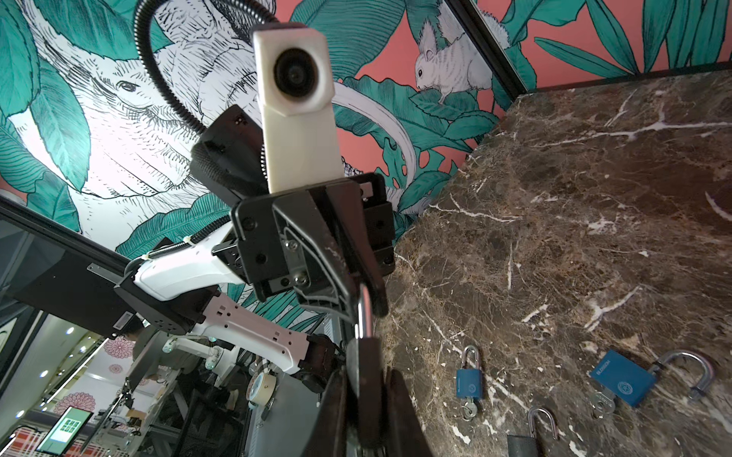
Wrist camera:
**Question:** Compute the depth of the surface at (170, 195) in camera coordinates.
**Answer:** Close to 655 millimetres.

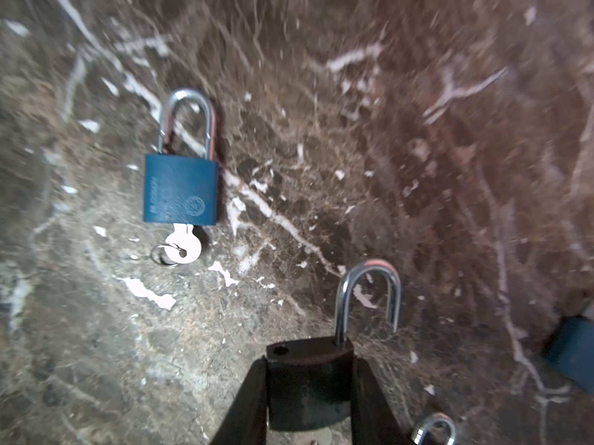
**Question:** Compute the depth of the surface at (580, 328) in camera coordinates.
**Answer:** Close to 177 millimetres.

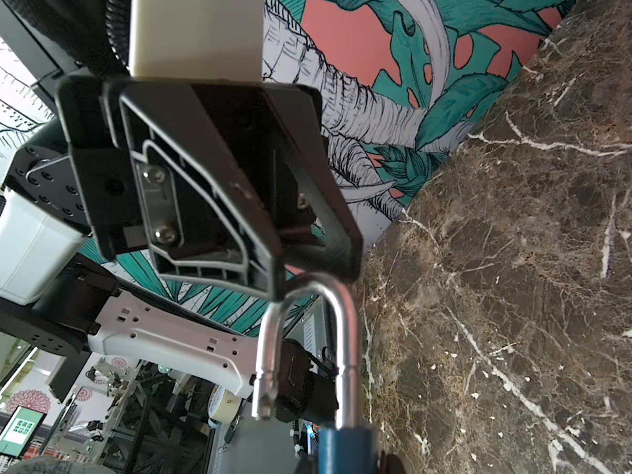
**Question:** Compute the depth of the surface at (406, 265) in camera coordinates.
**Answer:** Close to 560 millimetres.

